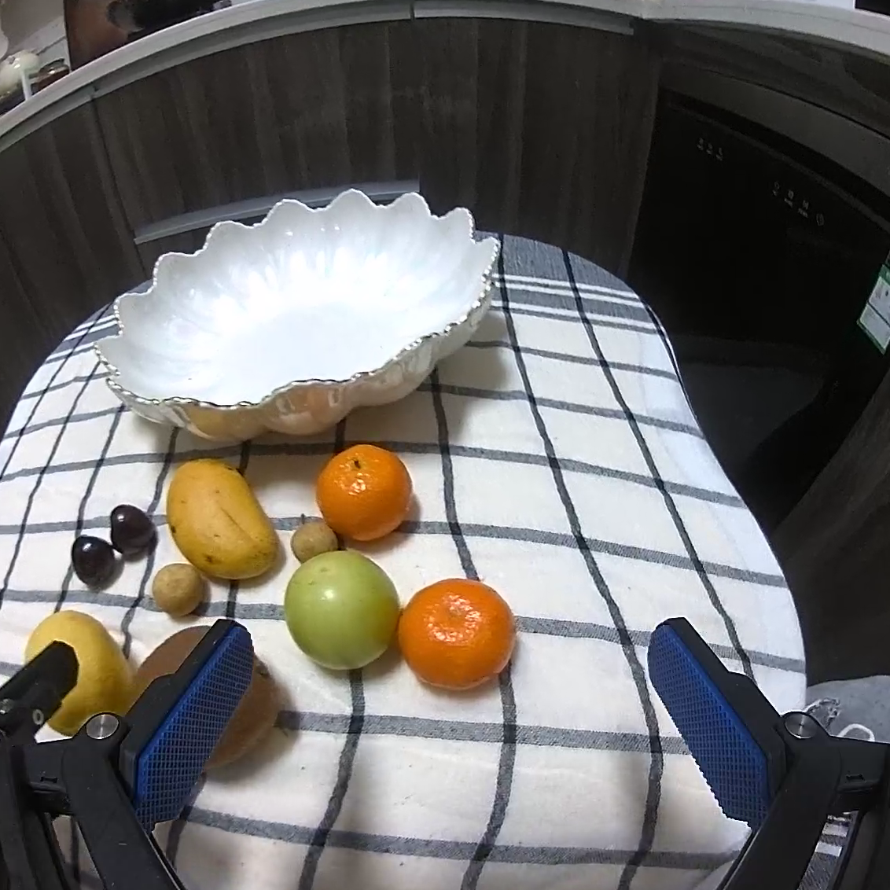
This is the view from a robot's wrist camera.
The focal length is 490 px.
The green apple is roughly 46 millimetres across.
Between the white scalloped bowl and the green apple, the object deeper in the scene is the white scalloped bowl.
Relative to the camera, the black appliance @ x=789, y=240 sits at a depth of 371 millimetres.
